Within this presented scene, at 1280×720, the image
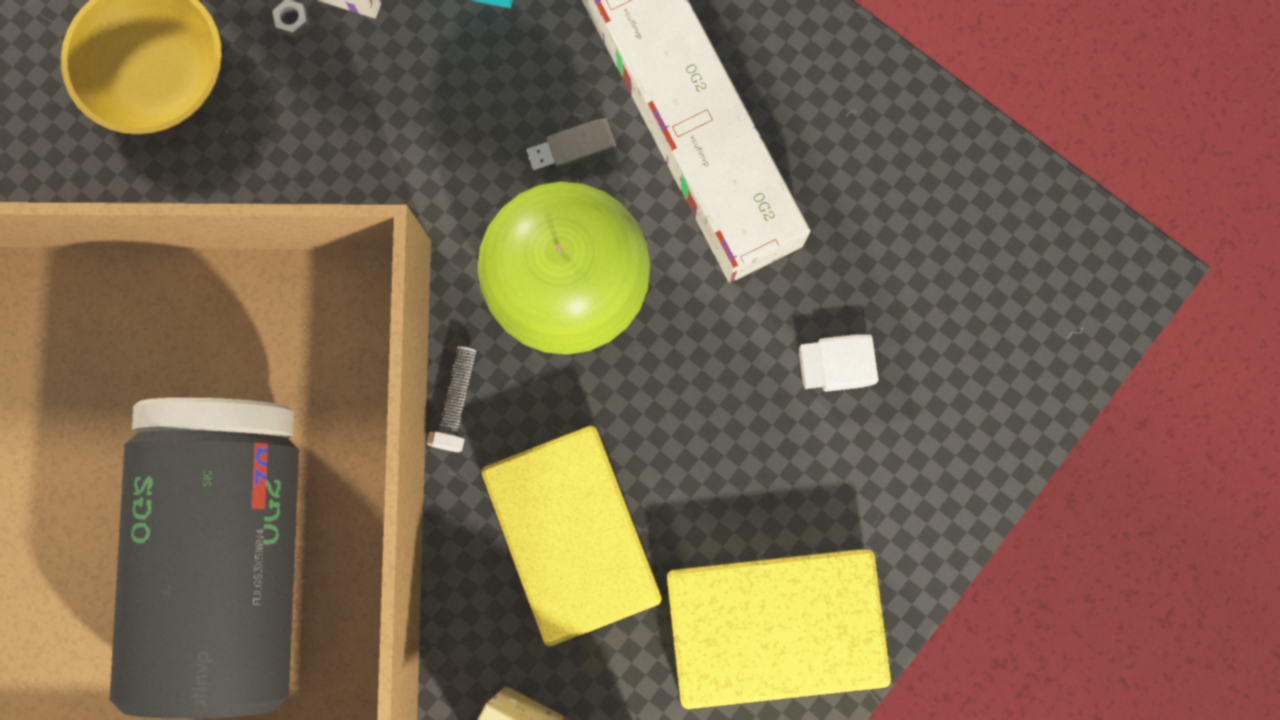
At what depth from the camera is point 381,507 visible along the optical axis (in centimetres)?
71.3

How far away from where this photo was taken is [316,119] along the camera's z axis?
744 mm

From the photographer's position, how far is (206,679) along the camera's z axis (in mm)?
625

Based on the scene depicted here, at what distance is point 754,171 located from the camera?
0.70 m

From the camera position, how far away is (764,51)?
74.8cm

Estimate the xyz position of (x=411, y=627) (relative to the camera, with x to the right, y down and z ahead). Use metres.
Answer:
(-0.111, 0.130, 0.683)

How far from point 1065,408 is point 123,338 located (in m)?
0.48

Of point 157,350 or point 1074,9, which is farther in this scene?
point 1074,9

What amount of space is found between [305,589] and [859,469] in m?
0.29

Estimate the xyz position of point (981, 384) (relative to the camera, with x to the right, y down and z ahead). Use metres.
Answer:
(0.175, 0.013, 0.723)

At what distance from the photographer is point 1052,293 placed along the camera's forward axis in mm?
729

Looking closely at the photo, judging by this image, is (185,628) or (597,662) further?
(597,662)

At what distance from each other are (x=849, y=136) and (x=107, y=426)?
41.1cm

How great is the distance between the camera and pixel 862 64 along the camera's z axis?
0.75 metres

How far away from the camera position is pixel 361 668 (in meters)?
0.70

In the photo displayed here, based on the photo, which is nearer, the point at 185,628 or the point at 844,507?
the point at 185,628

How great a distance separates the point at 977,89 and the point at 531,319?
3.244 feet
